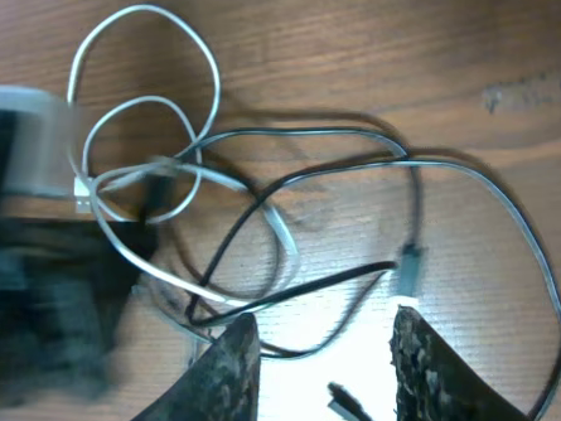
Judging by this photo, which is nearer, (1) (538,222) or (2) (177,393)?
(2) (177,393)

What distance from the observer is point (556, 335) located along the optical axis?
8.94 inches

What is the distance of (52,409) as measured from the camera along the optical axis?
13.69 inches

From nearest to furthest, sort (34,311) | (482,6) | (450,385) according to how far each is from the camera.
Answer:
(450,385) < (34,311) < (482,6)

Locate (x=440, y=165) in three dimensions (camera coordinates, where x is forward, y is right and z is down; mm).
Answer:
(238, 97, -27)

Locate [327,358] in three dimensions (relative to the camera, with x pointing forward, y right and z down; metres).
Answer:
(0.272, 0.032, 0.099)

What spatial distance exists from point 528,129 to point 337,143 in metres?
0.11

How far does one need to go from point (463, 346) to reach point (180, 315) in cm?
19.3

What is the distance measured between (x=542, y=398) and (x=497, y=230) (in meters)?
0.11

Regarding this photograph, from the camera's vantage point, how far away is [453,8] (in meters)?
0.23

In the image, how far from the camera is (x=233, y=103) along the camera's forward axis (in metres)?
0.27

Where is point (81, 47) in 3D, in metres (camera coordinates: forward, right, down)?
(0.304, -0.142, -0.117)

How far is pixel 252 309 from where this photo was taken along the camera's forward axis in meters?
0.28

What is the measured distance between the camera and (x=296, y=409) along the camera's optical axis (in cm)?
28.2

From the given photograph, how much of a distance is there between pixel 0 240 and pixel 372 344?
208mm

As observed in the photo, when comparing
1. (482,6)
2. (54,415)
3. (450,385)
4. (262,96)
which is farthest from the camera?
(54,415)

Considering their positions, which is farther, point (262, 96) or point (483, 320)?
point (262, 96)

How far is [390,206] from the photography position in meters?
0.25

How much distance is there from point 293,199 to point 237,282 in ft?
0.23

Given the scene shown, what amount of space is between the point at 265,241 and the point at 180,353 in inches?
4.25

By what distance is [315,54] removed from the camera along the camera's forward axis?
255 millimetres

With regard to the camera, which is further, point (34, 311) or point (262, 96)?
point (262, 96)

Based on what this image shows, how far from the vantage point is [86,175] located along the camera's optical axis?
30.5 centimetres
